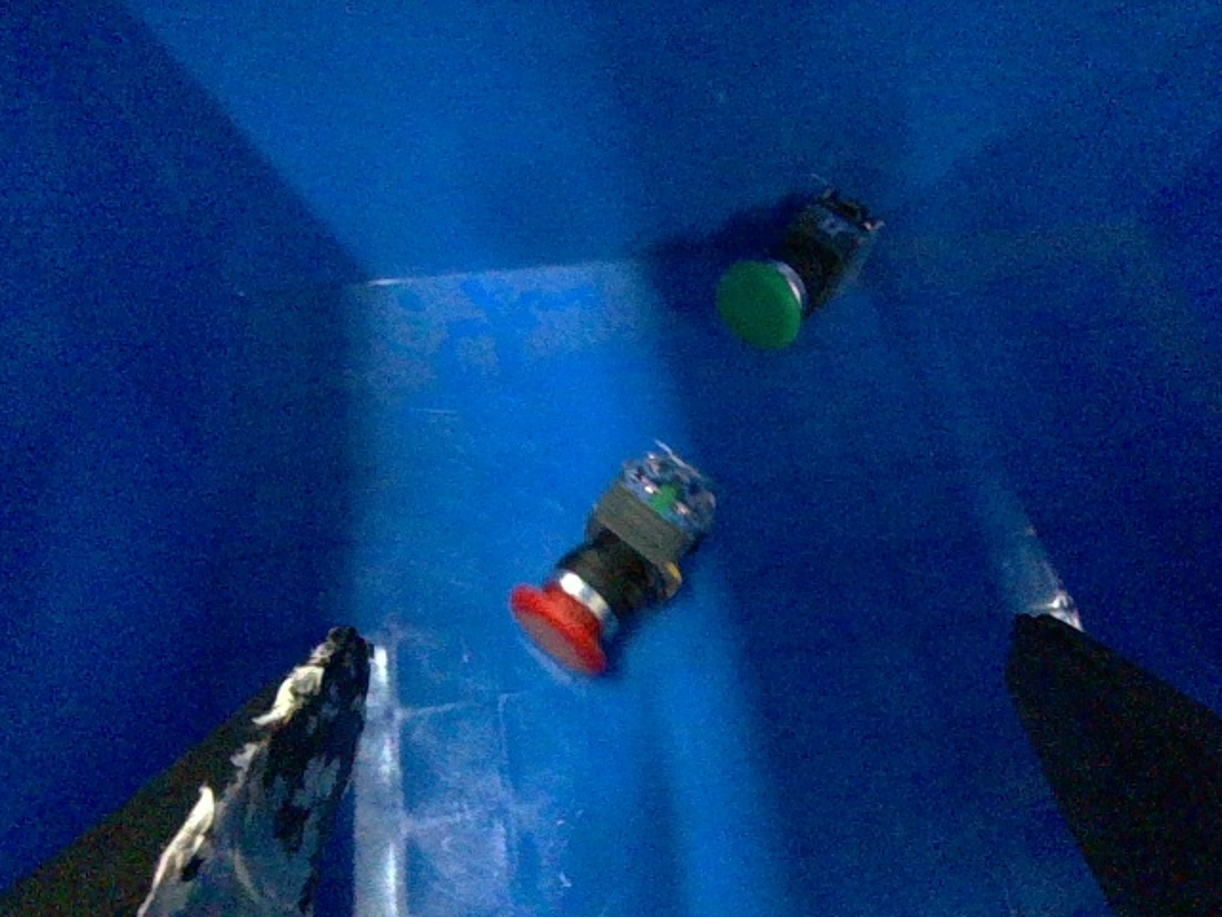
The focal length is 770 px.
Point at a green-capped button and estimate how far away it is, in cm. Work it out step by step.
Pixel: (764, 304)
Opposite edges: (760, 260), (760, 348)
Span in pixels = 348 - 260 = 88 px
Physical span: about 3.3 cm
Distance from the camera = focal length * physical span / span in pixels = 770 * 3.3 / 88 = 28.9 cm
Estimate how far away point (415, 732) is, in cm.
24.4
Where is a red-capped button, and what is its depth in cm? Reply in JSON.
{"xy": [615, 562], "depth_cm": 23.9}
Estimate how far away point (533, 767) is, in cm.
24.3
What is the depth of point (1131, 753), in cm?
8.1
